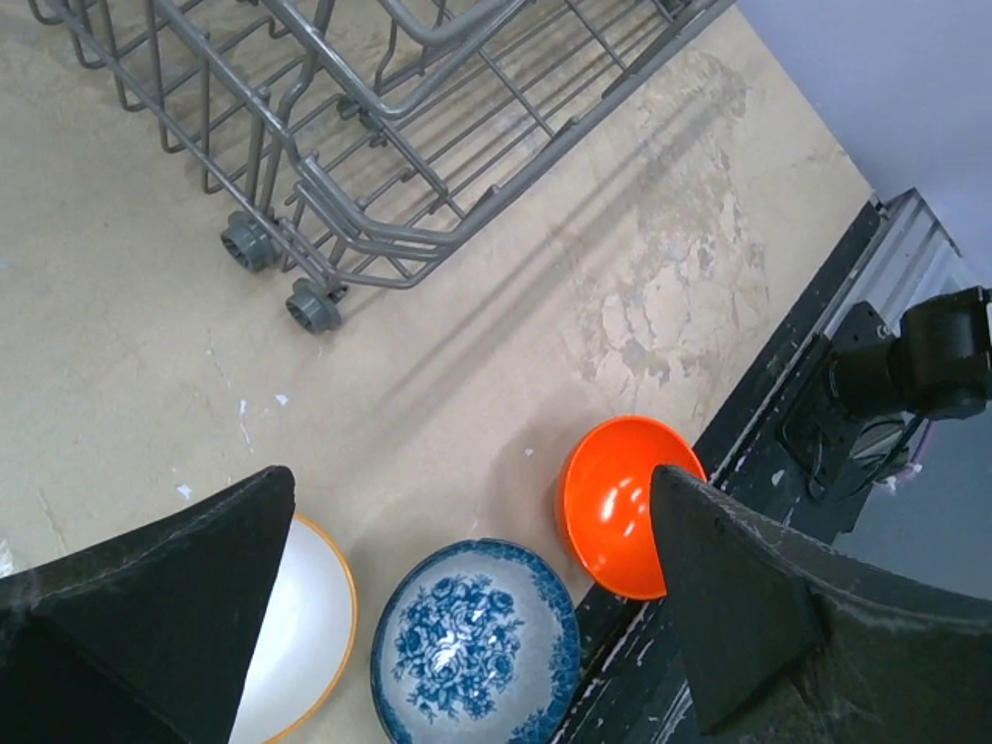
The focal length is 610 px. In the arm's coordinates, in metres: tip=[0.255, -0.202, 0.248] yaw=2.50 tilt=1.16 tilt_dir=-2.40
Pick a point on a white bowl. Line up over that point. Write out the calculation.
White bowl: at (304, 644)
Where the gripper would land: (330, 524)
Offset right in the picture ≈ -0.013 m
Offset up in the picture ≈ -0.062 m
Picture right, in the arm's axes = (cos(yaw), sin(yaw)) = (cos(2.50), sin(2.50)) = (-0.801, 0.598)
Picture up, in the arm's axes = (-sin(yaw), cos(yaw)) = (-0.598, -0.801)
Move = offset right × picture right + offset up × picture up = -0.013 × (-0.801, 0.598) + (-0.062) × (-0.598, -0.801) = (0.047, 0.042) m
Goal = tip + move = (0.255, -0.202) + (0.047, 0.042) = (0.302, -0.160) m
Length of the move = √(0.047² + 0.042²) = 0.063 m
Already lined up (within 0.02 m)? 0.063 ≥ 0.02, so no
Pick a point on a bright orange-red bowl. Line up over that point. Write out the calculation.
Bright orange-red bowl: at (605, 484)
Where the gripper would land: (330, 524)
Offset right in the picture ≈ 0.175 m
Offset up in the picture ≈ 0.028 m
Picture right, in the arm's axes = (cos(yaw), sin(yaw)) = (cos(2.50), sin(2.50)) = (-0.801, 0.598)
Picture up, in the arm's axes = (-sin(yaw), cos(yaw)) = (-0.598, -0.801)
Move = offset right × picture right + offset up × picture up = 0.175 × (-0.801, 0.598) + 0.028 × (-0.598, -0.801) = (-0.157, 0.082) m
Goal = tip + move = (0.255, -0.202) + (-0.157, 0.082) = (0.098, -0.120) m
Length of the move = √((-0.157)² + 0.082²) = 0.177 m
Already lined up (within 0.02 m)? 0.177 ≥ 0.02, so no
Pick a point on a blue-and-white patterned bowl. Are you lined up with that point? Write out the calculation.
Blue-and-white patterned bowl: at (476, 634)
Where the gripper would land: (330, 524)
Offset right in the picture ≈ 0.089 m
Offset up in the picture ≈ -0.063 m
Picture right, in the arm's axes = (cos(yaw), sin(yaw)) = (cos(2.50), sin(2.50)) = (-0.801, 0.598)
Picture up, in the arm's axes = (-sin(yaw), cos(yaw)) = (-0.598, -0.801)
Move = offset right × picture right + offset up × picture up = 0.089 × (-0.801, 0.598) + (-0.063) × (-0.598, -0.801) = (-0.034, 0.104) m
Goal = tip + move = (0.255, -0.202) + (-0.034, 0.104) = (0.221, -0.098) m
Length of the move = √((-0.034)² + 0.104²) = 0.109 m
Lined up (within 0.02 m)? 0.109 ≥ 0.02, so no
